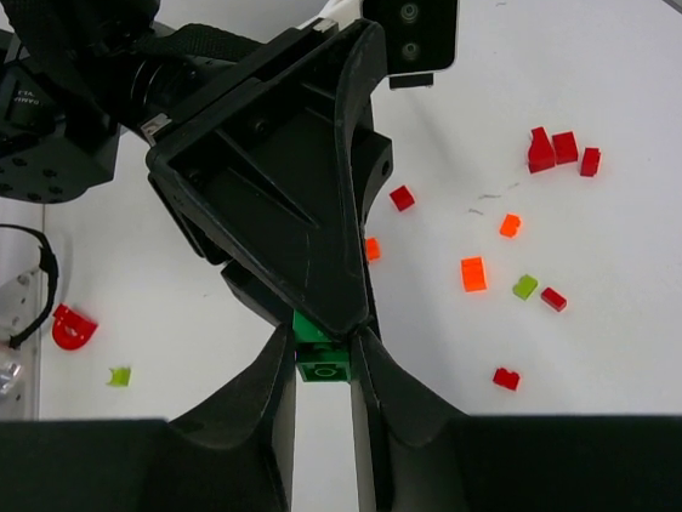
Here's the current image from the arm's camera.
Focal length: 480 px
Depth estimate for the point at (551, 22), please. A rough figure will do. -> 18 inches.
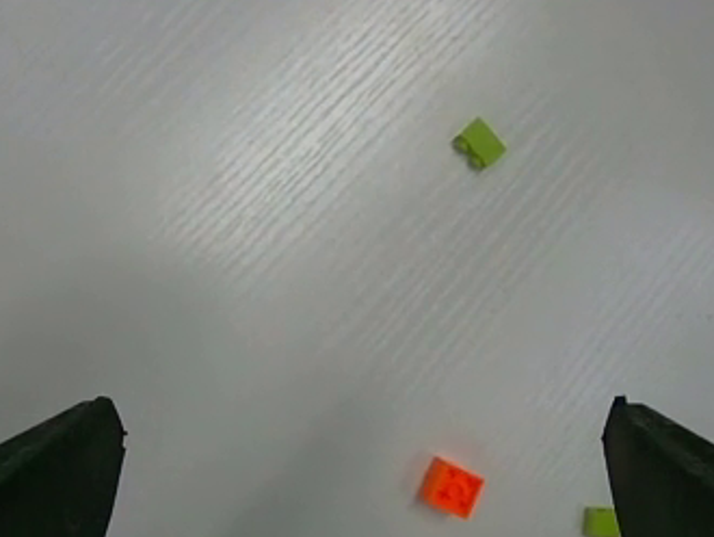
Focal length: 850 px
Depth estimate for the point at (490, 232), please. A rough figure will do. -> 12 inches.
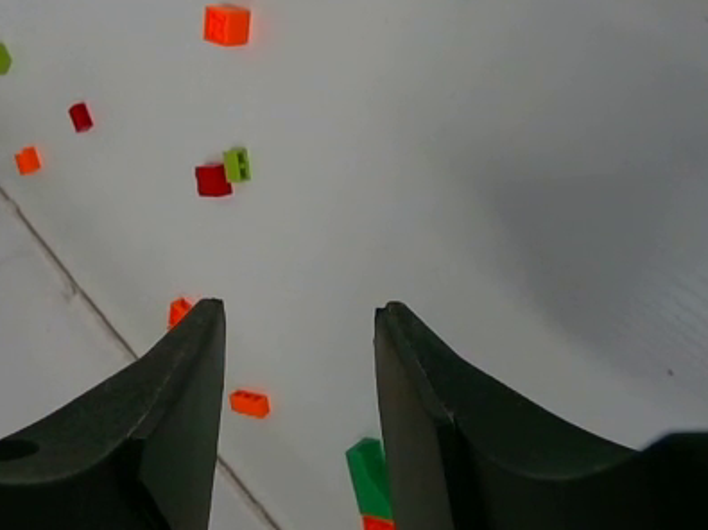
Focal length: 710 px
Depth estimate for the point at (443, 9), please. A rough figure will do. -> 10 inches.
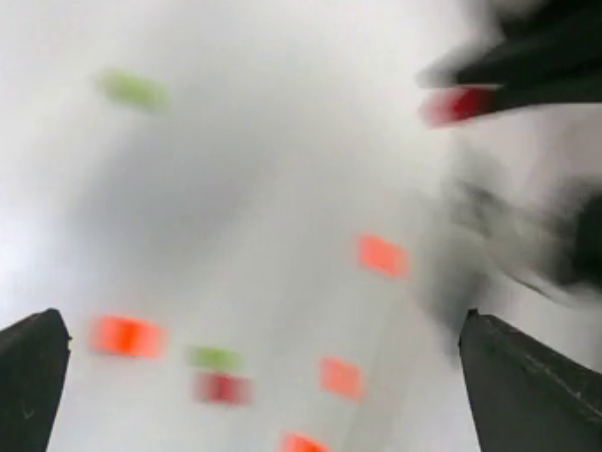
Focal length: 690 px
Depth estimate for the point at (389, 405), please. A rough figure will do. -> 20 inches.
